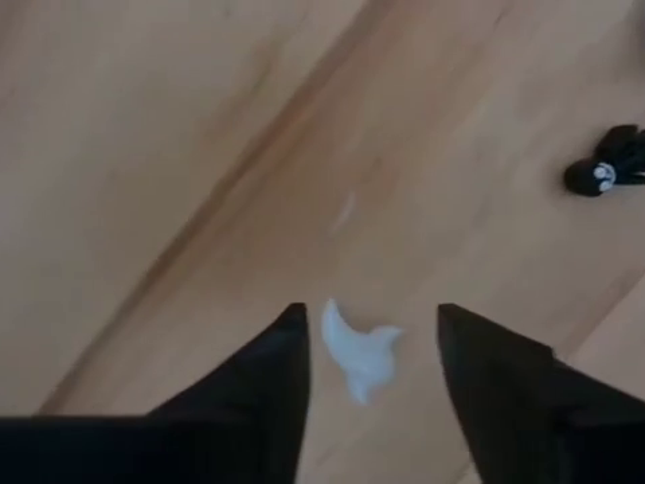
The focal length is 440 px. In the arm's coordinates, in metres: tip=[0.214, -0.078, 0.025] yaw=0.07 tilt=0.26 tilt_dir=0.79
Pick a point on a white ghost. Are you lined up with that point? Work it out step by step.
White ghost: at (359, 350)
Where the gripper would land: (353, 284)
Gap right in the picture ≈ 0.002 m
Gap up in the picture ≈ -0.024 m
Picture right, in the arm's axes = (cos(yaw), sin(yaw)) = (cos(0.07), sin(0.07)) = (0.998, 0.070)
Picture up, in the arm's axes = (-sin(yaw), cos(yaw)) = (-0.070, 0.998)
Move = gap right * picture right + gap up * picture up = 0.002 * (0.998, 0.070) + (-0.024) * (-0.070, 0.998) = (0.004, -0.024) m
Goal = tip + move = (0.214, -0.078) + (0.004, -0.024) = (0.218, -0.102) m
Length of the move = sqrt(0.004^2 + (-0.024)^2) = 0.024 m
Lined up (within 0.02 m)? 0.024 >= 0.02, so no
